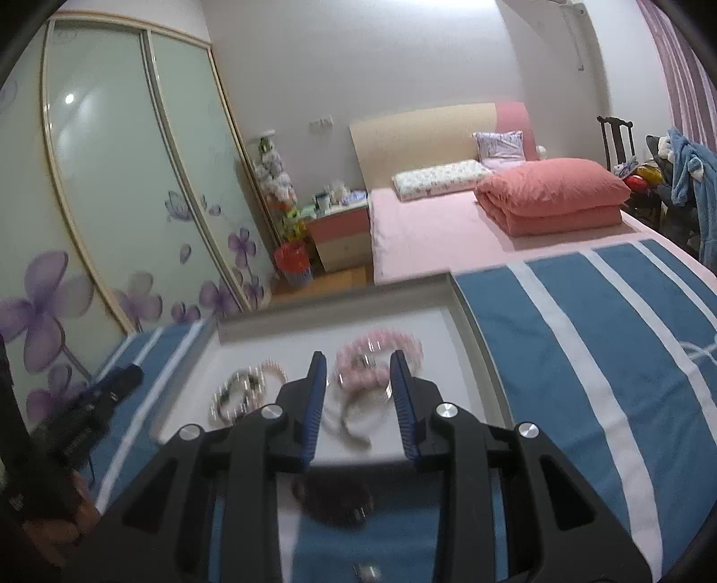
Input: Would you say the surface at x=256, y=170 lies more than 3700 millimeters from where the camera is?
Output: No
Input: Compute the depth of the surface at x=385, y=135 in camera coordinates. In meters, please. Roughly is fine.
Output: 1.80 meters
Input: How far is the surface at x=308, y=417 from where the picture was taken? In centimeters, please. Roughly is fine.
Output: 8 centimeters
